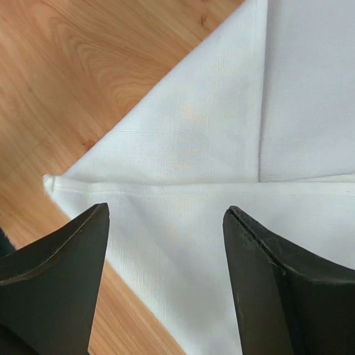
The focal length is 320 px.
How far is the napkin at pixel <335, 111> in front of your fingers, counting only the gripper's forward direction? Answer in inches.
3.9
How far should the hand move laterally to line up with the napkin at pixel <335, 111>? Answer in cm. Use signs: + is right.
12.2
